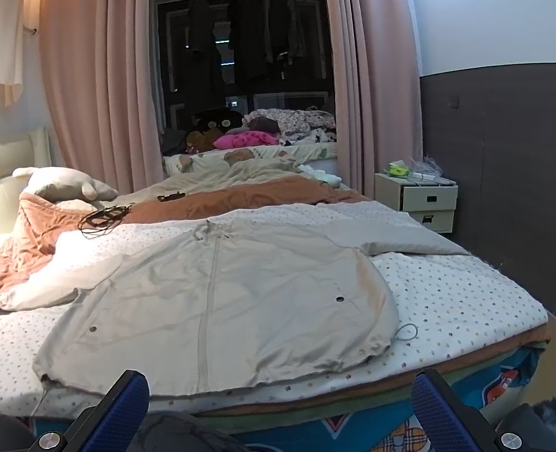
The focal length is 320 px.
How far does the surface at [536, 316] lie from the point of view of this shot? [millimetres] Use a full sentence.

The z-distance from the camera to the surface at [536, 316] is 457mm.

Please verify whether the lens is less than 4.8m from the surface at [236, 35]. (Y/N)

Y

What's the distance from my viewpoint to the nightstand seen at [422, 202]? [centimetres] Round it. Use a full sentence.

In camera coordinates, the nightstand seen at [422, 202] has a depth of 177cm.

